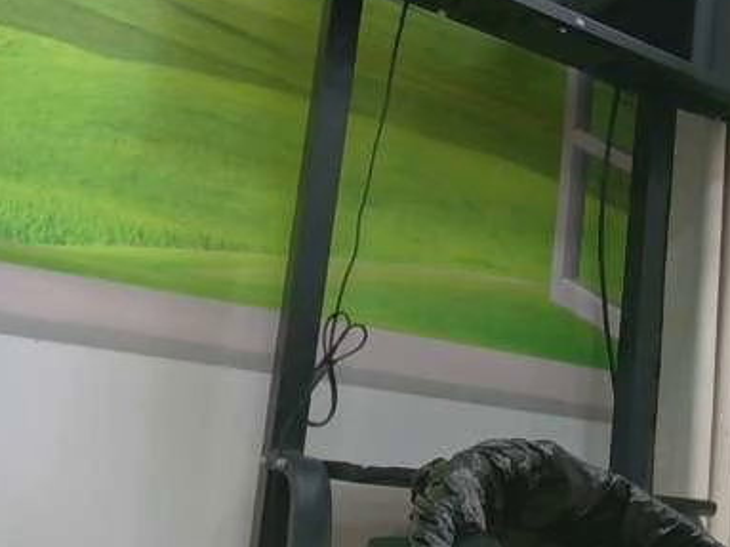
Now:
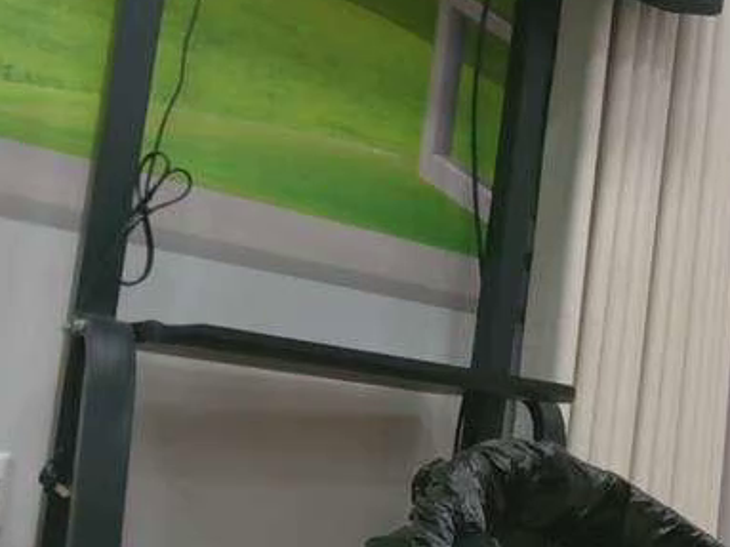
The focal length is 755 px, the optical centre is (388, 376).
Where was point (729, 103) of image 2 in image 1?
out of view
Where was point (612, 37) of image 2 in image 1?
[727, 163]
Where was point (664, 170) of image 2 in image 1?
out of view
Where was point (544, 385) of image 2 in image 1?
[685, 500]
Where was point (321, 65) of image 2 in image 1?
[461, 210]
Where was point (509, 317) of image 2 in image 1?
[645, 429]
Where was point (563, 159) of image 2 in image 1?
[687, 277]
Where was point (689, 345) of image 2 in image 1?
out of view
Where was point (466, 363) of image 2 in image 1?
[602, 469]
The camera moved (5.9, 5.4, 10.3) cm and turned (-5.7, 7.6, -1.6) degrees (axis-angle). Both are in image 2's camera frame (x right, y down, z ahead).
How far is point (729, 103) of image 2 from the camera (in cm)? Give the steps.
Match in image 1: out of view, so can't triangulate
Depth ~ 118.8 cm
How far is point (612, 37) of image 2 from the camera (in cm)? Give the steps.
Match in image 1: (727, 163)
Lens distortion: small
With the camera's turn undone = (727, 163) rotated by (5.7, -7.6, 1.6) degrees = (628, 100)
Disparity in y = 100 - 37 = 63 px
Pixels from centre = 100 - 376 = -276 px
Depth = (focal length * move down - pixels from centre * move ahead) / disparity = (755 * 5.4 - (-276) * 10.3) / 63 = (4077 - (-2842.8)) / 63 = 6919.8 / 63 = 109.8 cm
